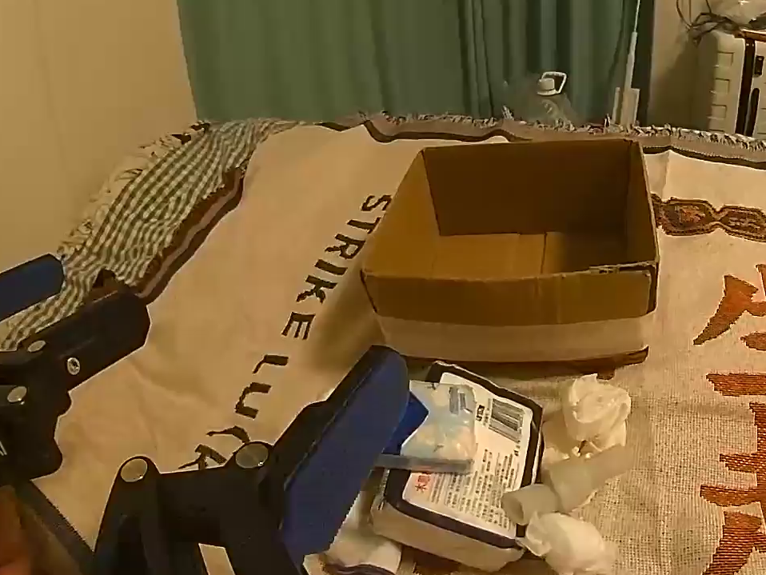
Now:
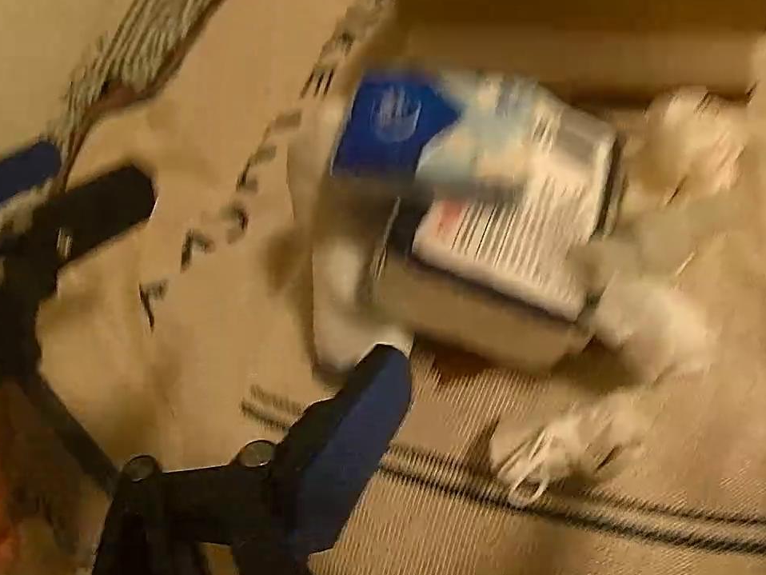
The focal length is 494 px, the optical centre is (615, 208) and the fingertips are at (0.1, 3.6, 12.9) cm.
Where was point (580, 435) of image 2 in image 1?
out of view
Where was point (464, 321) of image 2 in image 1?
[437, 542]
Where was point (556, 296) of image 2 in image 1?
[498, 525]
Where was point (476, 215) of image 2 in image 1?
[442, 476]
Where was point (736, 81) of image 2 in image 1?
[630, 350]
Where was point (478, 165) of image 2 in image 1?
[441, 449]
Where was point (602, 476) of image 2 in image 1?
out of view
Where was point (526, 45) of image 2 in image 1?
[467, 333]
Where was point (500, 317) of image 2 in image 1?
[462, 539]
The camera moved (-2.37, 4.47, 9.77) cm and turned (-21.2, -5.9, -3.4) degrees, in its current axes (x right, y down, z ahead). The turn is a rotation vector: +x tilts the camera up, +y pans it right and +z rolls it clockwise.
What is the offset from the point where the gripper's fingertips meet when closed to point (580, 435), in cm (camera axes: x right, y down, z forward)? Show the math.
Match in image 1: out of view, so can't triangulate
Estimated depth: about 16.5 cm
Right of the camera: about -1.3 cm
Down from the camera: about 8.2 cm
Offset = (right, down, depth) - fingertips = (-1.3, 8.2, 16.5) - (0.1, 3.6, 12.9) = (-1.4, 4.6, 3.6) cm
Between the fingers? no
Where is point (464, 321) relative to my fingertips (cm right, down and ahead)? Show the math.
Match in image 1: (437, 542)
Lens distortion: too large to triangulate
Estimated depth: about 17.6 cm
Right of the camera: about -5.6 cm
Down from the camera: about 4.2 cm
Offset = (right, down, depth) - fingertips = (-5.6, 4.2, 17.6) - (0.1, 3.6, 12.9) = (-5.7, 0.6, 4.7) cm
Between the fingers? no
